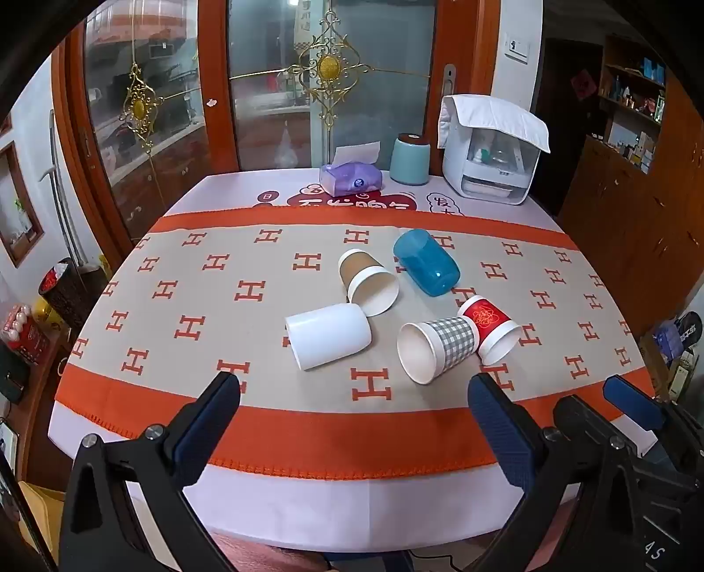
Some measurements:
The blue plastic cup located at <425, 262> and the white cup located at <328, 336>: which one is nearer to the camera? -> The white cup
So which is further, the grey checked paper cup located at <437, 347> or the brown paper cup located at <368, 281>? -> The brown paper cup
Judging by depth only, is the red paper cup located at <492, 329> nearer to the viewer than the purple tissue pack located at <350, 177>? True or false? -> True
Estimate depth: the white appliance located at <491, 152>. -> 22.7 inches
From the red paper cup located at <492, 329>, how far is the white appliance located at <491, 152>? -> 21.7 inches
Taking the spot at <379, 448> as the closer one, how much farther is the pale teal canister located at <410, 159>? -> 15.1 inches
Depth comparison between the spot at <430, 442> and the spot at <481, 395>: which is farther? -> The spot at <430, 442>
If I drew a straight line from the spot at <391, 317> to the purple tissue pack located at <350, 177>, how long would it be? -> 15.4 inches
